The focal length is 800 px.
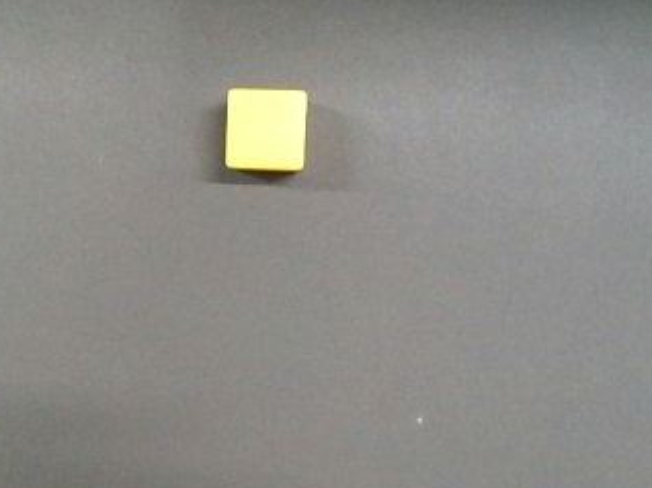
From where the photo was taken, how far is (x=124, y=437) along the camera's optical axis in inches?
22.45

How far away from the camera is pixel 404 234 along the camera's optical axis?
1.889 feet

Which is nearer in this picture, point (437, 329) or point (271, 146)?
point (271, 146)

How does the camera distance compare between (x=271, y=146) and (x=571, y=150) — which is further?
(x=571, y=150)

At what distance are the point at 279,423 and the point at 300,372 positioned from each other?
42 millimetres

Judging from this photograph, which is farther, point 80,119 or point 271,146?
point 80,119

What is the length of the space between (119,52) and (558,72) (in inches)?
11.93

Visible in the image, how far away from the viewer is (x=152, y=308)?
1.857ft

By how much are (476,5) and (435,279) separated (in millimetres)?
189

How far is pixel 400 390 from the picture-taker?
0.583m

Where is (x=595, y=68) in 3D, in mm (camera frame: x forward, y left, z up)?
(579, -183, 118)

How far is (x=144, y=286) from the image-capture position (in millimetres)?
565

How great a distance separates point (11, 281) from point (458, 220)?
0.324m

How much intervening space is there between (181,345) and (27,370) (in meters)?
0.116

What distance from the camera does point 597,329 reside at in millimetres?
590

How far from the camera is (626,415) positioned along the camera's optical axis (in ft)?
1.953

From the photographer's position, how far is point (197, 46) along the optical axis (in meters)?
0.558

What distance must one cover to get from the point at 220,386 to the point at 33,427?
14.4 cm

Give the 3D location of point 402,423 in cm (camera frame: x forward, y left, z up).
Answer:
(58.4, -5.6, -13.3)

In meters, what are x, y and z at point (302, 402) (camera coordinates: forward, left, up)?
(0.578, 0.018, -0.117)

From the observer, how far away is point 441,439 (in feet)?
1.926
